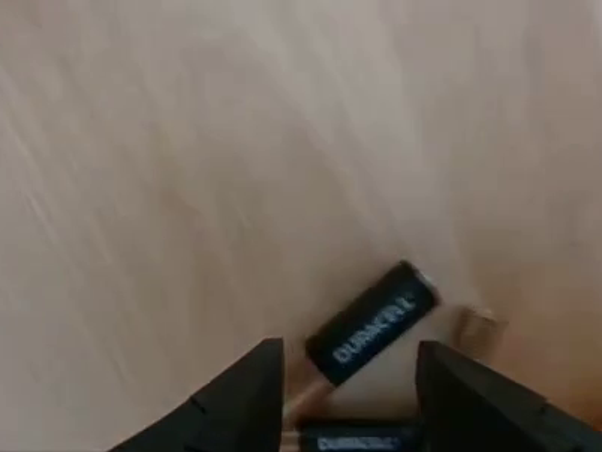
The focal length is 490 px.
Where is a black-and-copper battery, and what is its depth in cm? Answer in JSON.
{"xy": [397, 301], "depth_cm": 11.2}
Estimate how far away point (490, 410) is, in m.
0.073
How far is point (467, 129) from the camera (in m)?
0.117
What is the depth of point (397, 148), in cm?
11.7
